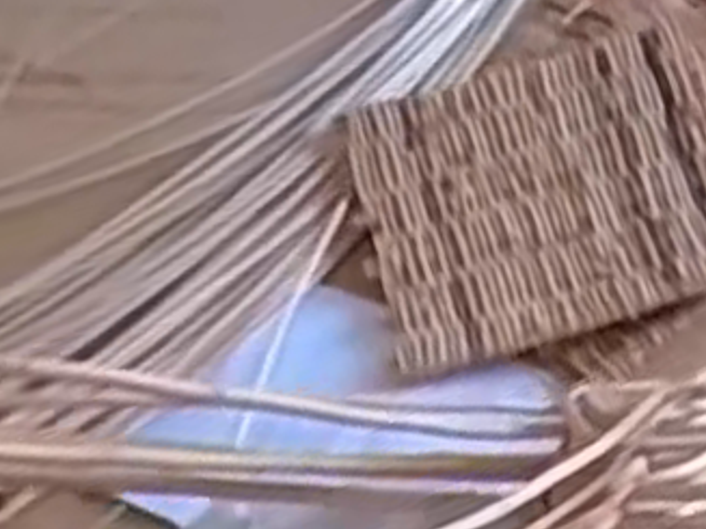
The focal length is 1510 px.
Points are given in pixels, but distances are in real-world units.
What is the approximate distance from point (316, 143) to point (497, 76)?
15.6 centimetres

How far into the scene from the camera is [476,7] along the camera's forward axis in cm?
133.0

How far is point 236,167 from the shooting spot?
1.226 metres

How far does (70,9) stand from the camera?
137.1 centimetres

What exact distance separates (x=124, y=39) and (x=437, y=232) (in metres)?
0.377

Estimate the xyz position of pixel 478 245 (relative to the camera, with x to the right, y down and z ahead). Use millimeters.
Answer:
(95, -15, 1146)

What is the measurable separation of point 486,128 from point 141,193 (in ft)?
0.922

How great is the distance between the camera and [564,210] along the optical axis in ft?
3.720

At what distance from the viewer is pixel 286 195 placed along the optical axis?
119.4 cm

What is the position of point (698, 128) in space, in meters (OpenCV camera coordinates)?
(0.269, -0.106, 1.151)

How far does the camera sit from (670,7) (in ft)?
4.056

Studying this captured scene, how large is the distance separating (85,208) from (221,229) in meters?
0.119

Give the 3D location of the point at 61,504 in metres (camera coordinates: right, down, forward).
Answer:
(-0.192, 0.160, 1.051)

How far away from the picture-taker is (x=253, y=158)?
1.226 metres

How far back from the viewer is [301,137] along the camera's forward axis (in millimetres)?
1227

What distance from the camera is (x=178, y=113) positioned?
50.68 inches
